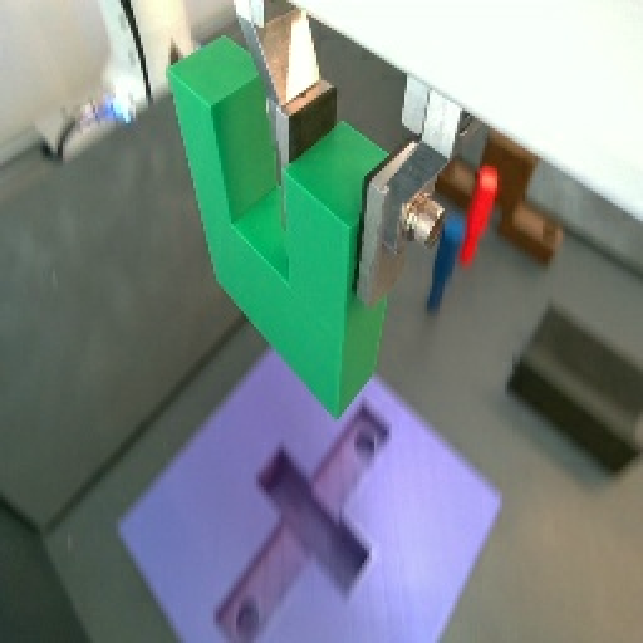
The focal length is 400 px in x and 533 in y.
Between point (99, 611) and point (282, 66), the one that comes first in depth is point (282, 66).
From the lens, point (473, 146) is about 61 centimeters away.
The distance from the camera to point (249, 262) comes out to 20 centimeters.
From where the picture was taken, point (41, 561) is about 35 centimeters away.
